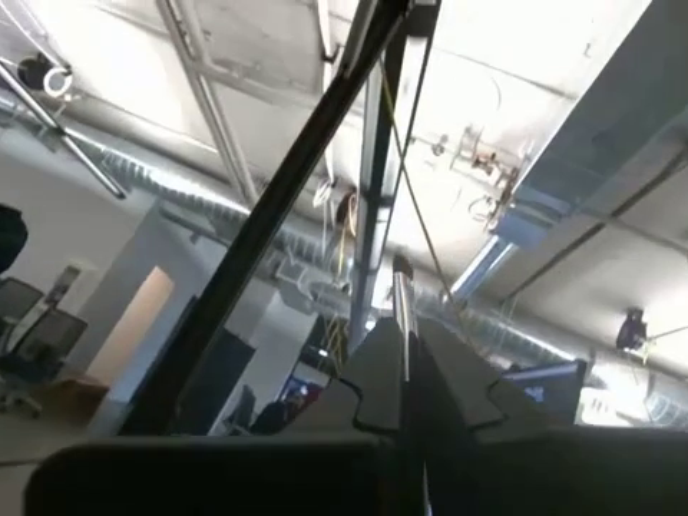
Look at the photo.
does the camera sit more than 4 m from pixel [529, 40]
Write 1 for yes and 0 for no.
0

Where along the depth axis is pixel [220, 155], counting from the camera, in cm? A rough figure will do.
412 cm

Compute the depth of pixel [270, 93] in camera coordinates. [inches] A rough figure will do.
127 in

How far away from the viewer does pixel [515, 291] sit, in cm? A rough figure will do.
441 cm

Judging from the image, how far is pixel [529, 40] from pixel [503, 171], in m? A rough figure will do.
0.95 m

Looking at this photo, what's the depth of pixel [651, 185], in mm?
2696 mm

